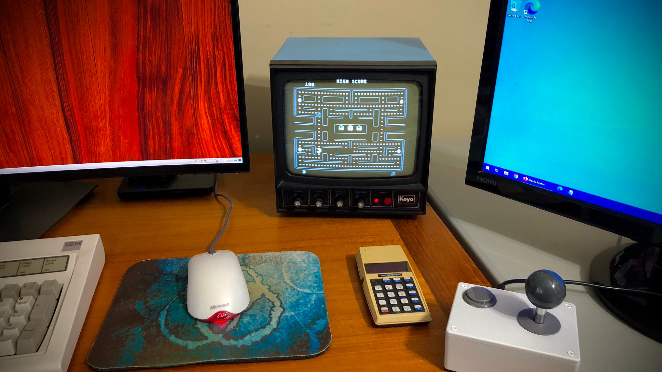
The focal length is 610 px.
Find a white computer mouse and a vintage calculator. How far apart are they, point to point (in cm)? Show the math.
White computer mouse: pixel (215, 287), depth ≈ 68.7 cm
Vintage calculator: pixel (390, 286), depth ≈ 72.2 cm
Difference across the image ≈ 20.1 cm
Depth difference = 72.2 − 68.7 = 3.5 cm
Distance = √(difference across the image² + depth difference²) = √(20.1² + 3.5²) = 20.4 cm
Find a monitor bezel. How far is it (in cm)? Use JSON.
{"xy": [350, 75], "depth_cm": 81.5}
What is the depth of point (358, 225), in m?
0.879
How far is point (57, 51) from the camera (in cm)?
79.2
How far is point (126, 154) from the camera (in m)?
0.856
